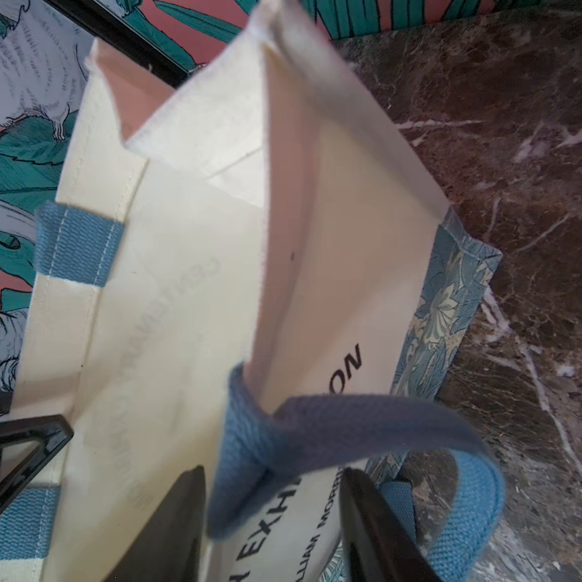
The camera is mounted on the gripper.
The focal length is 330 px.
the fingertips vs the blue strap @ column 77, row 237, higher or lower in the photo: lower
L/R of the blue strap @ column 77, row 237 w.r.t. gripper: left
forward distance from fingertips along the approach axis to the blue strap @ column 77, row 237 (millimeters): 109
